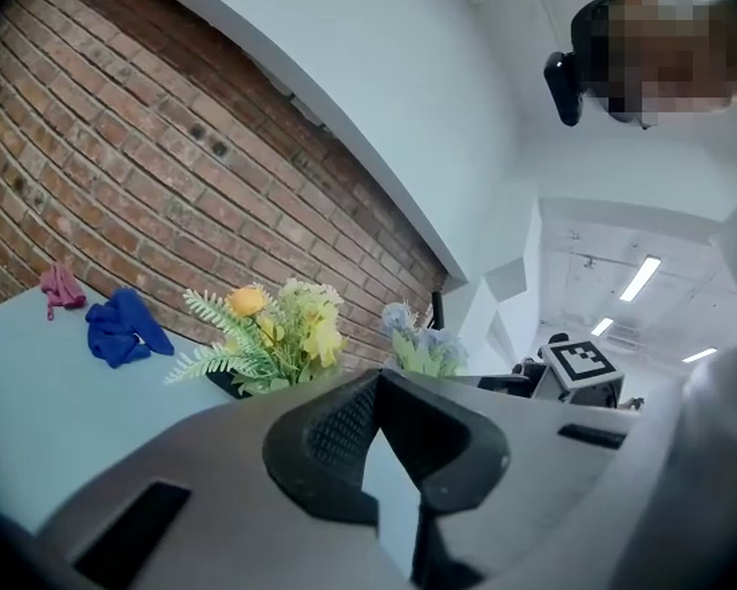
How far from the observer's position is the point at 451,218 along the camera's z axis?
72.4cm

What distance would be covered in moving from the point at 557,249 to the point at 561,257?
0.667 ft

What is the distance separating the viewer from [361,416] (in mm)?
92

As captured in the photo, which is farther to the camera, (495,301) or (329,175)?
(495,301)

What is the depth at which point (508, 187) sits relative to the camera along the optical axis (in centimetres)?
96.6

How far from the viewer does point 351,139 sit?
44.2 centimetres

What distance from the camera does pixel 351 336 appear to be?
0.748 meters

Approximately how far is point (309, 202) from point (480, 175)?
83.9cm

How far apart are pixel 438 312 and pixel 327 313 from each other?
0.660 meters

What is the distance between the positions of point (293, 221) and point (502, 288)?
3.674ft

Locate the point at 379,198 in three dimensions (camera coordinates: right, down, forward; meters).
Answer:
(0.036, -0.336, 0.652)

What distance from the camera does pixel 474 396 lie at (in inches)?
3.01

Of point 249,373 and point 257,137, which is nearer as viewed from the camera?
point 249,373

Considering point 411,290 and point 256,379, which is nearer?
point 256,379

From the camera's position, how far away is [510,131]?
38.32 inches

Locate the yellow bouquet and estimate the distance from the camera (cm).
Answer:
(266, 331), 20.1 cm

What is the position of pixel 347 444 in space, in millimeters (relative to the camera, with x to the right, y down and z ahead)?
(-10, 67, 81)

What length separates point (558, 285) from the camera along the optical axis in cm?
288.3
